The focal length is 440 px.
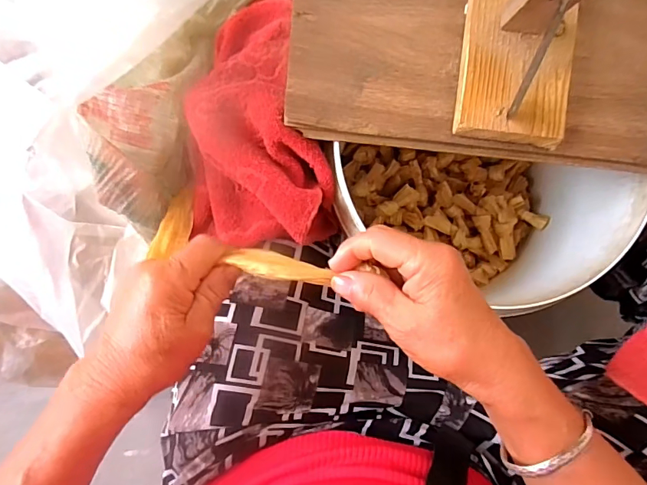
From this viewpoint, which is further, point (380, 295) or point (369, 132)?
point (369, 132)

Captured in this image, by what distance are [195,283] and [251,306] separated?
0.117m

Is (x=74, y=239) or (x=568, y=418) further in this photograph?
(x=74, y=239)

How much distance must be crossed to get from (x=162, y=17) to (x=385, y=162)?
0.989 ft

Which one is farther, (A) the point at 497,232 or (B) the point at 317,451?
(A) the point at 497,232

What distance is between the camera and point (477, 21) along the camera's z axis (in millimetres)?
359

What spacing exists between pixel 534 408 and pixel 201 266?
0.223m

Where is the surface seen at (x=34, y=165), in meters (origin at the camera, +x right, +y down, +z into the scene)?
(-0.234, -0.062, 0.376)

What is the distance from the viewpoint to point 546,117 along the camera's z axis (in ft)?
1.160

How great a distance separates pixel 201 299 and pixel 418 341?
0.143 metres

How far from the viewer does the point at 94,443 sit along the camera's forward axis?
0.273 metres

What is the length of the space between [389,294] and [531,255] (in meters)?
0.347

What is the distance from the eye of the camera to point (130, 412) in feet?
0.909

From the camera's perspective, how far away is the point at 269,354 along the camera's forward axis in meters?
0.389

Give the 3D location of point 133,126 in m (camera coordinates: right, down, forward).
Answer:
(-0.170, -0.104, 0.413)

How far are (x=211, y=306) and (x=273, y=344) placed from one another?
0.113 meters

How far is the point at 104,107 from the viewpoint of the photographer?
0.416 metres

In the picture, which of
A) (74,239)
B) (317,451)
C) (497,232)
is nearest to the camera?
(317,451)

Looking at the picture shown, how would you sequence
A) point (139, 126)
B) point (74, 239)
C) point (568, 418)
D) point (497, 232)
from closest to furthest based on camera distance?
point (568, 418) → point (139, 126) → point (74, 239) → point (497, 232)

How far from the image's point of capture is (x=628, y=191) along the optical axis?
1.387 feet

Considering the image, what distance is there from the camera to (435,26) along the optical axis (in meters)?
0.379

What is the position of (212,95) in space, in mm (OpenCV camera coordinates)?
(-97, -130, 404)

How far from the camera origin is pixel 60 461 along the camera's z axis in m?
0.260
